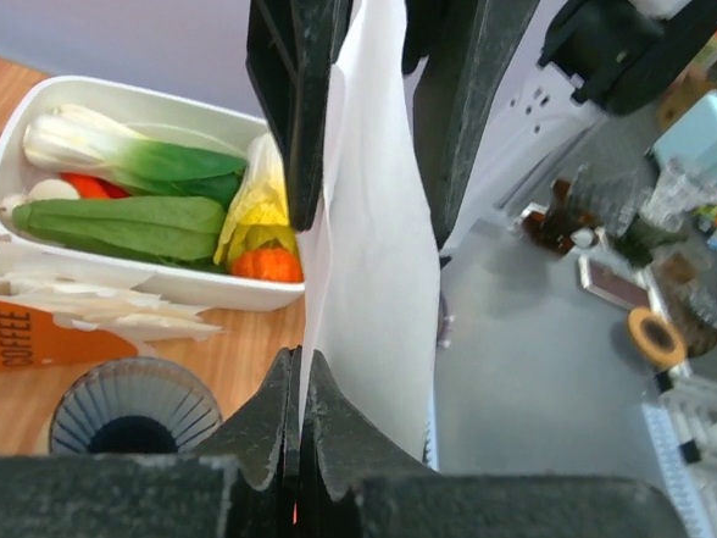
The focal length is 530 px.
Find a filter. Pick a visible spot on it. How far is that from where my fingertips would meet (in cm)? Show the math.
Where the fingertips would meet: at (299, 359), depth ≈ 14.9 cm
Filter: at (138, 408), depth ≈ 34.7 cm
Forward = object depth - fingertip depth = 34.7 - 14.9 = 19.8 cm
Right of the fingertips ≈ -10.8 cm
Down from the fingertips ≈ 5.5 cm
Straight-line distance = √(forward² + right² + down²) = √(19.8² + (-10.8)² + 5.5²) = 23.2 cm
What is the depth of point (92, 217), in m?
0.505
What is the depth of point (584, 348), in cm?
76.8
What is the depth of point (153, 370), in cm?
33.0
